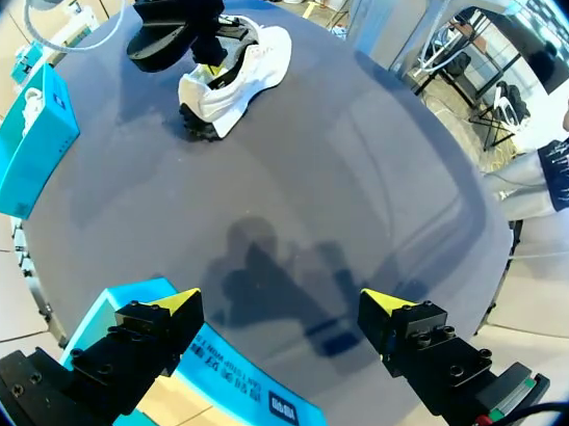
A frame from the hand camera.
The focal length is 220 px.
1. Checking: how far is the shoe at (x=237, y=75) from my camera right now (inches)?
Roughly 10.7in
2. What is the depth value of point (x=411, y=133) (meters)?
Roughly 0.383m
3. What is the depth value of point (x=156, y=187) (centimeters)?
Roughly 32.0cm
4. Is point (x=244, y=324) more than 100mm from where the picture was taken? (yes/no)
Yes
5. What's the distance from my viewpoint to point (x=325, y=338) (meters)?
Roughly 0.303m
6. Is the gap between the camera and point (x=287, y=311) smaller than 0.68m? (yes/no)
Yes
